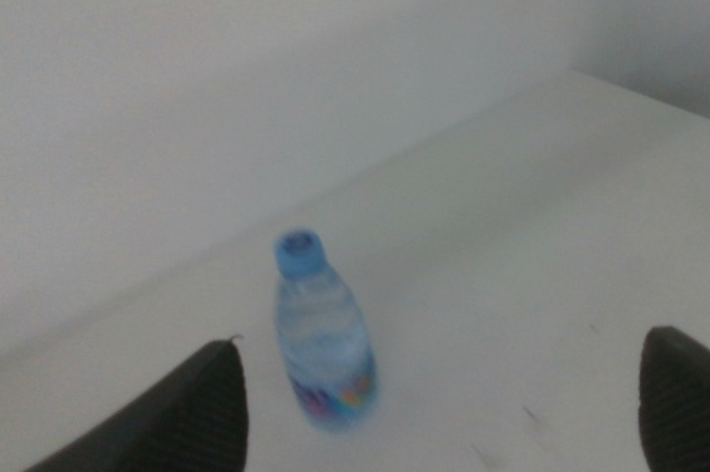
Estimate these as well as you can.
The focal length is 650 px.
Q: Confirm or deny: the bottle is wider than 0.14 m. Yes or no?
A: No.
